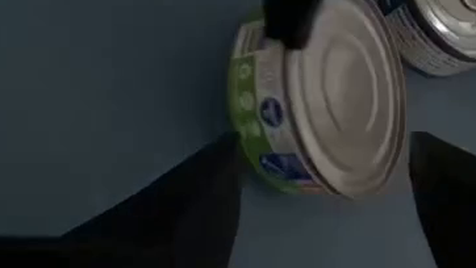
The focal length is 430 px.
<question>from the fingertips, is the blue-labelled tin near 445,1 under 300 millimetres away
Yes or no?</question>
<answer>Yes</answer>
